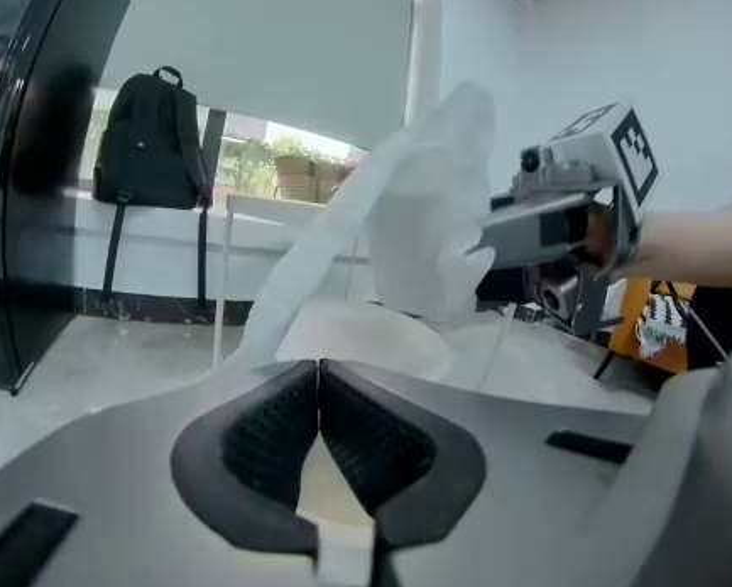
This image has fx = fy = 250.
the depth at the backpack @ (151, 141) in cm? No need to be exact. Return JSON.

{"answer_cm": 50}

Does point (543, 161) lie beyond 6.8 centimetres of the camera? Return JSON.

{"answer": true}

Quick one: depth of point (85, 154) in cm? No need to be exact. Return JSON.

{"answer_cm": 51}

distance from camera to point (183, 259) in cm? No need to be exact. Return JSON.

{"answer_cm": 69}

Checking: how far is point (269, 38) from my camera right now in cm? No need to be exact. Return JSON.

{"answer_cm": 70}

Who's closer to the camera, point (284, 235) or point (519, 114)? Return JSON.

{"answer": "point (284, 235)"}

